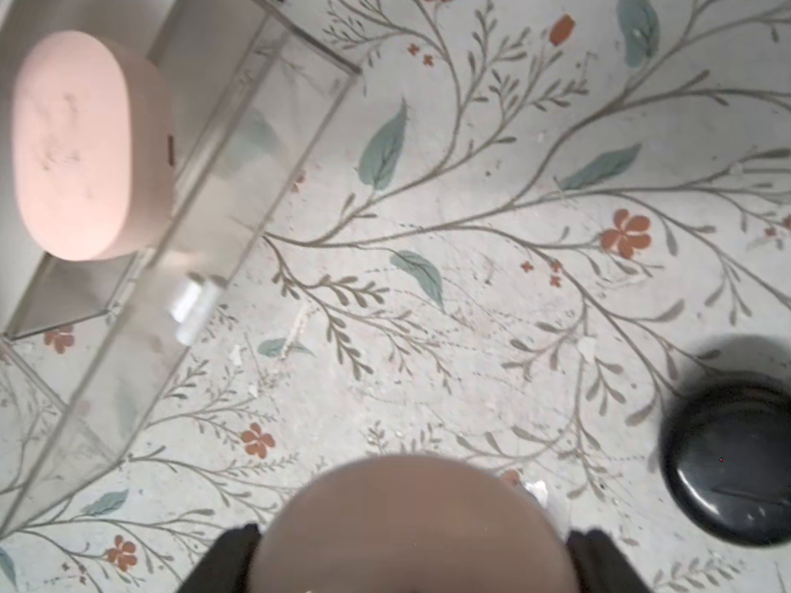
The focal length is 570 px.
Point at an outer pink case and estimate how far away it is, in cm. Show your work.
Position in the image: (95, 163)
Opposite edges: (13, 147), (173, 142)
Apparent size = √((173 − 13)² + (147 − 142)²) = 160 px
Real size ≈ 4.3 cm
Depth = focal length × real size / apparent size = 570 × 4.3 / 160 = 15.3 cm
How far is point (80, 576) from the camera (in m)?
0.266
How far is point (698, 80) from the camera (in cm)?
18.8
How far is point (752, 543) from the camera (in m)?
0.173
